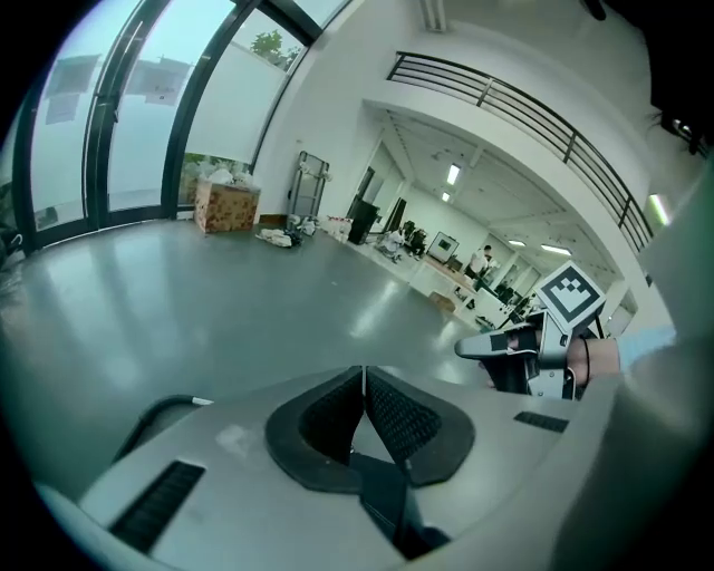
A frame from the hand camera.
Prompt: What's the camera's distance to point (314, 248)?
Response: 6.9 feet

Prompt: In this picture, how far from the camera is point (386, 137)?
Response: 10.3 feet

Prompt: Tell me how far into the scene the cardboard box at (227, 205) sits, measured from the camera.
Response: 4.2 feet

Prompt: Please give distance of point (460, 167) from the cardboard box at (227, 205).
Response: 12.2 feet

Prompt: What's the z-distance of point (348, 152) from the camera?
Response: 8.1 feet

Prompt: distance from camera to point (296, 201)?
Response: 6.9 feet

Prompt: Verify: point (465, 200) has smaller depth from the camera than point (460, 167).
Response: nope

Prompt: How far is point (287, 202) from where the picture was taken?
Response: 7.0 feet

